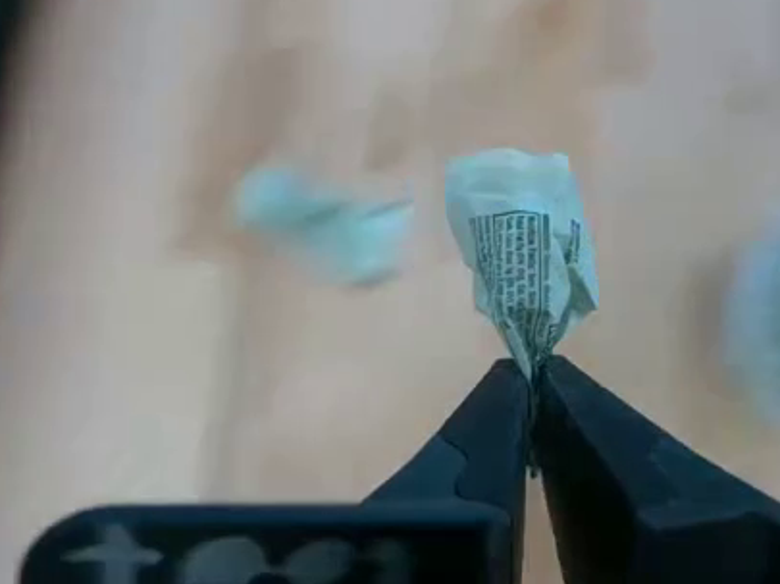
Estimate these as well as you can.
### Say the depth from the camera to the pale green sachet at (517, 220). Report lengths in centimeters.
10.8

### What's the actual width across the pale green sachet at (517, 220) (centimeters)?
2.1

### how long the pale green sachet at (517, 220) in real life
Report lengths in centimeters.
3.6

